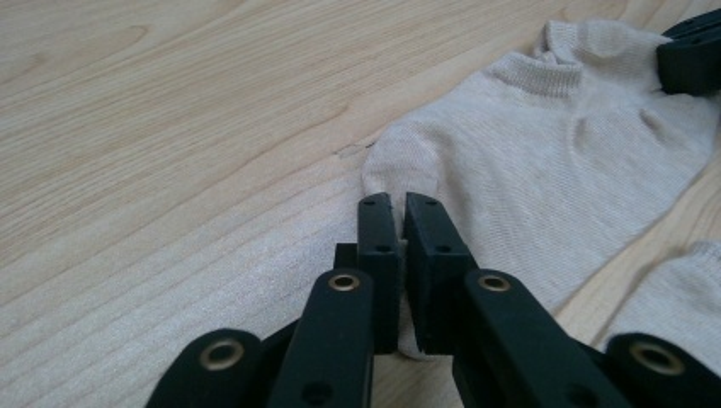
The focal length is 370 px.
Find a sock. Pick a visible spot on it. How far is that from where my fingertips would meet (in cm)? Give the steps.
Where the fingertips would meet: at (392, 228), depth ≈ 11.4 cm
Sock: at (556, 152), depth ≈ 12.3 cm
Forward = object depth − fingertip depth = 12.3 − 11.4 = 0.9 cm
Right of the fingertips ≈ 5.6 cm
Down from the fingertips ≈ -2.5 cm
Straight-line distance = √(forward² + right² + down²) = √(0.9² + 5.6² + (-2.5)²) = 6.2 cm
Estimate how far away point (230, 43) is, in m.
0.166
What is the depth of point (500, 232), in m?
0.100
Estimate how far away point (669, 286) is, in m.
0.109
